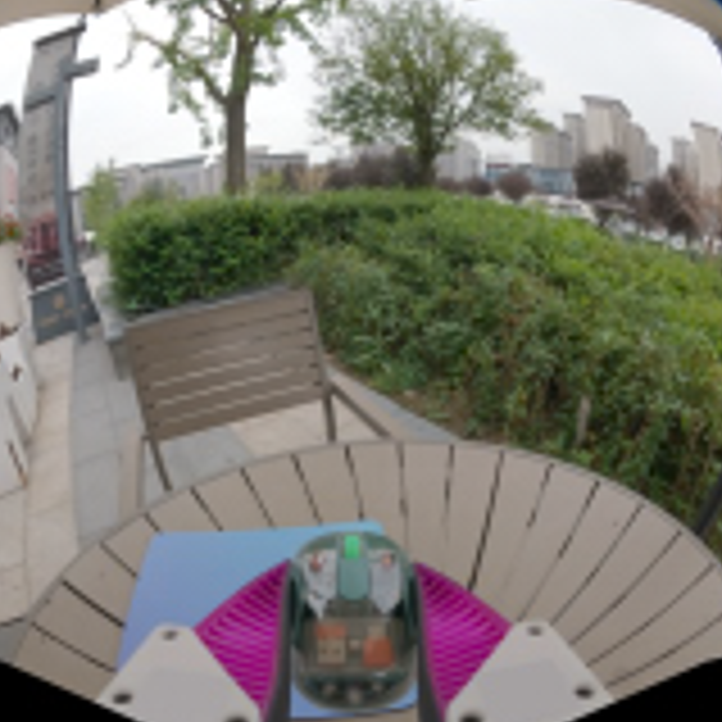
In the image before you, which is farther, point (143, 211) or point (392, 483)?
point (143, 211)

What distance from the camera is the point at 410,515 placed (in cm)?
41.3

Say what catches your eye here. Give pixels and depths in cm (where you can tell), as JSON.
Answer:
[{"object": "computer mouse", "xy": [351, 615]}, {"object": "light blue mat", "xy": [183, 592], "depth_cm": 30.7}, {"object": "slatted wooden chair", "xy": [229, 365], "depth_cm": 92.9}, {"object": "round slatted wooden desk", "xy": [574, 547], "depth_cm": 34.8}, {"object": "hedge", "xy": [529, 297]}]

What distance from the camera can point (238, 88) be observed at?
12.585ft

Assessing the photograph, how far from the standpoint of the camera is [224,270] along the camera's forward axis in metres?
3.148

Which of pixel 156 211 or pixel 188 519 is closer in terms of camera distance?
pixel 188 519

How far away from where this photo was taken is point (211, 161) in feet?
14.315

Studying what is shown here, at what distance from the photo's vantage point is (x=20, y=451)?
1.534 metres

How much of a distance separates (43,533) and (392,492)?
1.670 meters

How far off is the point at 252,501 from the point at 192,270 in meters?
2.966

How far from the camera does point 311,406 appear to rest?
7.106ft

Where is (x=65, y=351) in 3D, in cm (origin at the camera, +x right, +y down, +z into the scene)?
(-310.3, -22.0, 334.7)

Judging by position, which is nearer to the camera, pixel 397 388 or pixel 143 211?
pixel 397 388

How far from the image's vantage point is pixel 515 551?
1.161ft

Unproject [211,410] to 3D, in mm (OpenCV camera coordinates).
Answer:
(-360, 112, 904)

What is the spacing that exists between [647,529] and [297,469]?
45.8 cm

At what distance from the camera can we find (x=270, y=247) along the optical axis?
3304mm

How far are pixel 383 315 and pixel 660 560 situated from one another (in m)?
2.103
